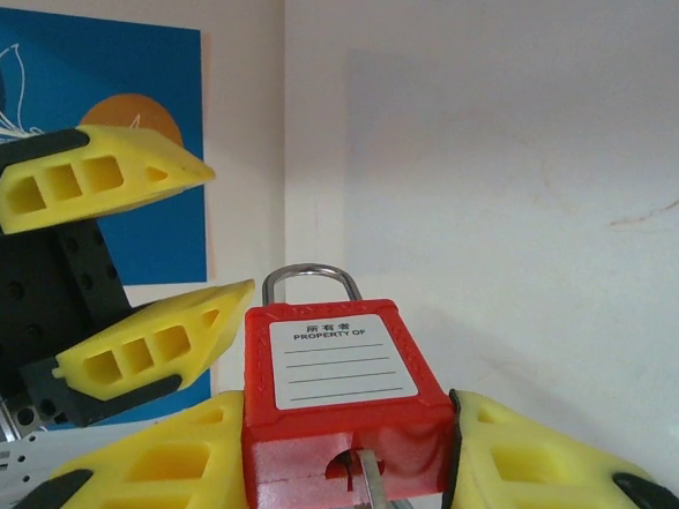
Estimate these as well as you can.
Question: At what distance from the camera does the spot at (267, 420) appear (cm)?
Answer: Close to 7.7 cm.

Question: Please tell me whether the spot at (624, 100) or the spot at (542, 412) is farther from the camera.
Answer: That's the spot at (542, 412).

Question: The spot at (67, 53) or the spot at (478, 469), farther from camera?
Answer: It would be the spot at (67, 53).

